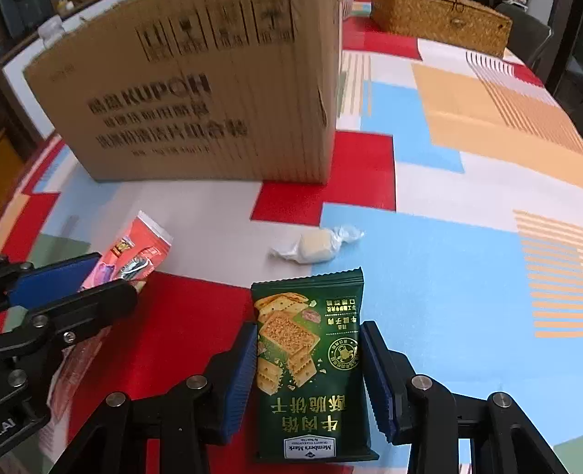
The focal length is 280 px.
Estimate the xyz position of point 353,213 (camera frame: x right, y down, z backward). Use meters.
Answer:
(0.041, -0.016, -0.182)

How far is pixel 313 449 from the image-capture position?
0.087 metres

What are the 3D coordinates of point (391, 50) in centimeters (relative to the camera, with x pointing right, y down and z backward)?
(14.2, -27.8, -33.3)

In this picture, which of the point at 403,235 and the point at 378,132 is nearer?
the point at 403,235

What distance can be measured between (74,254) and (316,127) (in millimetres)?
222

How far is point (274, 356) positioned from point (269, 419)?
27 mm

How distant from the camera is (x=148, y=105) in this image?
0.148 metres

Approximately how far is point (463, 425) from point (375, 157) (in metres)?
0.192

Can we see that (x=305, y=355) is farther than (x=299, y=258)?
No

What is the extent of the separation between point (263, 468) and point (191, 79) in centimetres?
20.6

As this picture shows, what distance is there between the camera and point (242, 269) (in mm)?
170

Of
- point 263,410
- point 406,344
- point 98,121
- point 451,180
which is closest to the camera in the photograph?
point 263,410

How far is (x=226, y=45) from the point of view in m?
0.110

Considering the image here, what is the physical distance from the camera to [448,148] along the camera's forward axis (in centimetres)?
21.0

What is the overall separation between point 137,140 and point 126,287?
0.411ft

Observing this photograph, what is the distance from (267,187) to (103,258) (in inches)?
4.82

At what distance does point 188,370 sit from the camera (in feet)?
0.458

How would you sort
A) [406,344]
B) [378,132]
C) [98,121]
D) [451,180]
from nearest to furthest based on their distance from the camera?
1. [406,344]
2. [98,121]
3. [451,180]
4. [378,132]

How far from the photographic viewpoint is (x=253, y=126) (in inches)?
6.16

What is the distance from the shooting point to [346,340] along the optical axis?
0.354ft

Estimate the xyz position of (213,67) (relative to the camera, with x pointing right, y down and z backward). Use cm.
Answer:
(-4.1, -8.7, -12.3)

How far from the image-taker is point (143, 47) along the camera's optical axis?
110 mm

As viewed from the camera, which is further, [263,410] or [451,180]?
[451,180]
